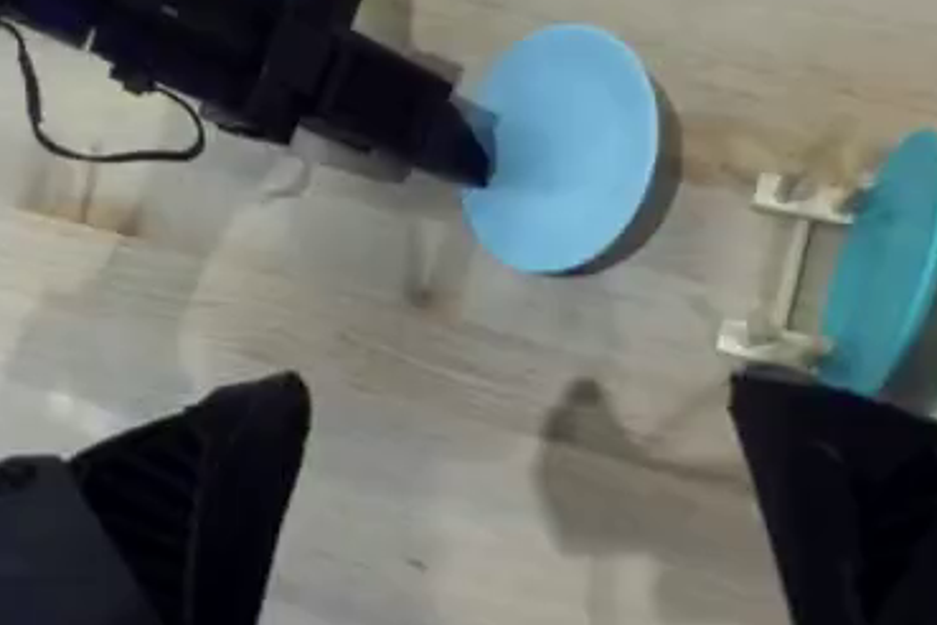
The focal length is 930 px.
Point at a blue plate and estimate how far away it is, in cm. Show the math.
Pixel: (567, 95)
Edge pixels: (548, 272), (579, 27)
Span in the image = √((579 - 548)² + (272 - 27)²) = 247 px
True span ≈ 11.3 cm
Depth = focal length · true span / span in the image = 930 · 11.3 / 247 = 42.5 cm
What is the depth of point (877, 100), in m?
0.429
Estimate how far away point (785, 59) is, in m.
0.439
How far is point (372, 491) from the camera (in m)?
0.460
